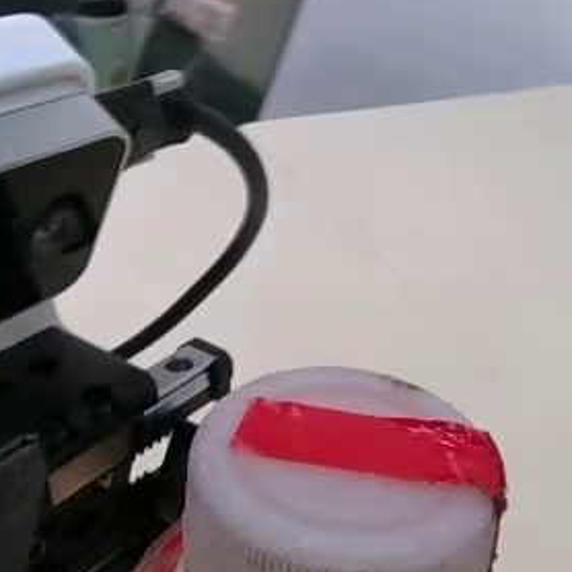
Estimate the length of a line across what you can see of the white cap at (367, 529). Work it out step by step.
Actual size ≈ 3.9 cm
Endpoints: (184, 529), (496, 529)
Size in the image = 496 − 184 = 312 px
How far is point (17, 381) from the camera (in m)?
0.161
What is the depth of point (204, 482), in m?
0.103
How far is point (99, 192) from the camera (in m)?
0.136
